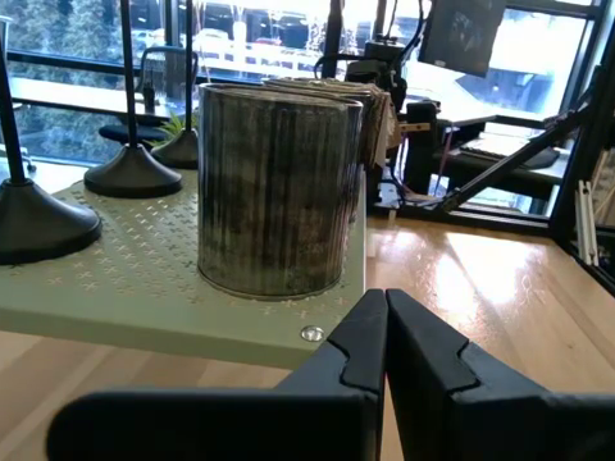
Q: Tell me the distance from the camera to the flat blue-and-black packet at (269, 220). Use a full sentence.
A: I can't find the flat blue-and-black packet in this picture.
